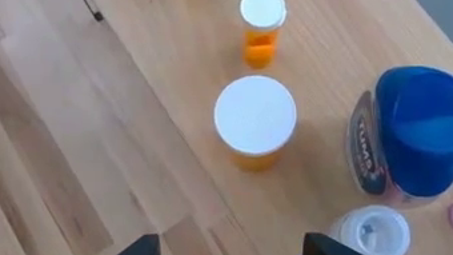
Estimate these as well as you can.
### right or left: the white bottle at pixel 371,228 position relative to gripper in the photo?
right

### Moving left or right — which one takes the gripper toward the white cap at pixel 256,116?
right

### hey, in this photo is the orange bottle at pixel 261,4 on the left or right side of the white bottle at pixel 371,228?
left

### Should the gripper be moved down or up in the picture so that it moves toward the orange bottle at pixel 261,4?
up

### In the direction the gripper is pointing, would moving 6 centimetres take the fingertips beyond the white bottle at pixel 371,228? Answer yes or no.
no

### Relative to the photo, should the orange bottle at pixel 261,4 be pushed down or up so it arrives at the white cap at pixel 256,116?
down

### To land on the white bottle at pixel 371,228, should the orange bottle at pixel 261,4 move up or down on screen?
down

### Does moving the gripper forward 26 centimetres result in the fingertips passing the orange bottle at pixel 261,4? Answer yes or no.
yes

